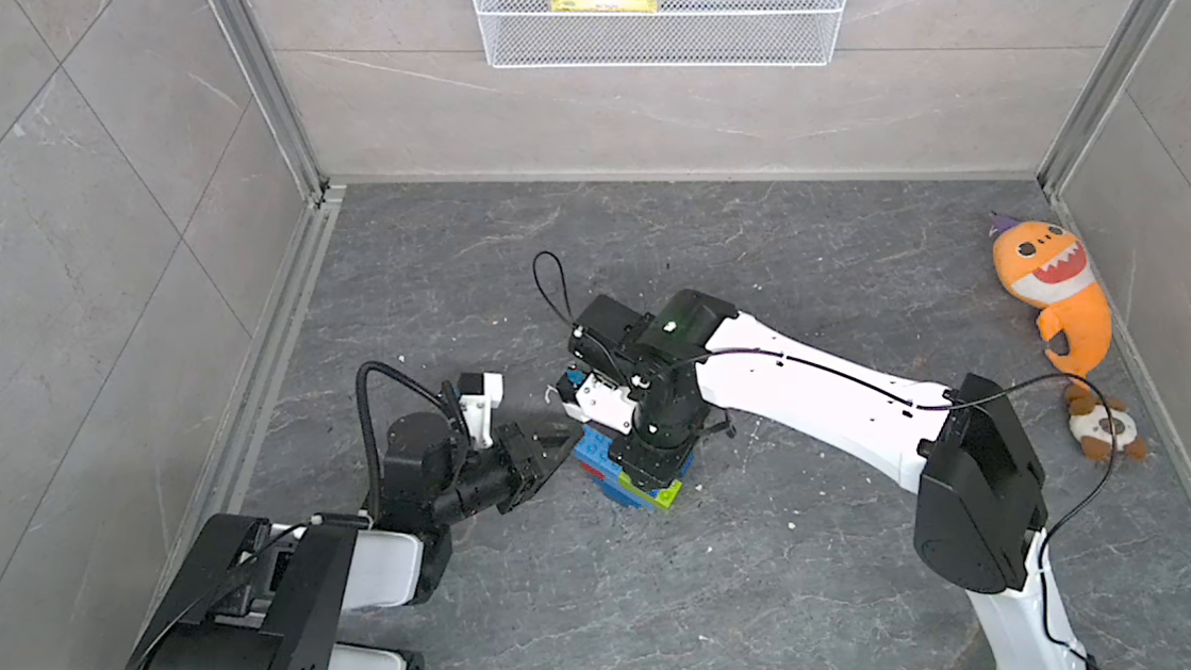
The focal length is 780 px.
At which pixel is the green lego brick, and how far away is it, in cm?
(664, 497), 83.3 cm
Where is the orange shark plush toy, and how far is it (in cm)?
(1046, 265), 101.9 cm
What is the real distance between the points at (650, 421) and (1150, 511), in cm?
63.1
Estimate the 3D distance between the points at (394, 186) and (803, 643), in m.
0.868
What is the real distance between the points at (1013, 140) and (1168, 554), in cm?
62.3
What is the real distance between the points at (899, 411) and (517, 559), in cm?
51.9
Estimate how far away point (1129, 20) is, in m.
1.040
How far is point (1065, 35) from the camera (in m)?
1.067
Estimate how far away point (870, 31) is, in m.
1.056
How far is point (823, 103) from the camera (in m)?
1.161
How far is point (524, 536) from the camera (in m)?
0.881
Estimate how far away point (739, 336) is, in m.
0.600
